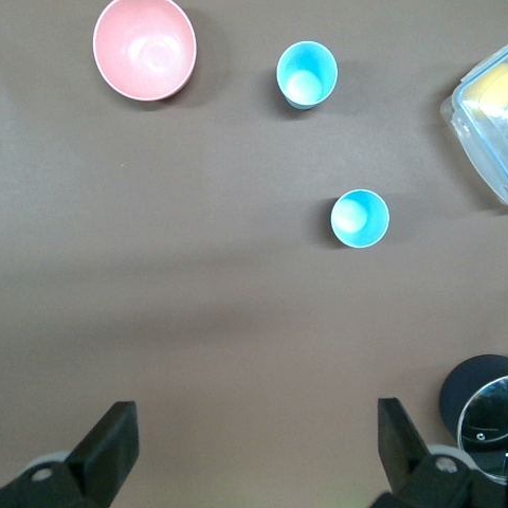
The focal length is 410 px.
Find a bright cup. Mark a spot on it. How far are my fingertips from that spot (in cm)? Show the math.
Where the fingertips would meet: pixel (259, 404), depth ≈ 16.4 cm
Bright cup: pixel (306, 68), depth ≈ 57.7 cm
Ahead = object depth - fingertip depth = 57.7 - 16.4 = 41.3 cm
Right of the fingertips ≈ 3.9 cm
Down from the fingertips ≈ -32.5 cm
Total distance = √(ahead² + right² + down²) = √(41.3² + 3.9² + (-32.5)²) = 52.7 cm
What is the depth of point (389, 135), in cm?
60.5
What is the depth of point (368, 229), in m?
0.589
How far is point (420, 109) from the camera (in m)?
0.599
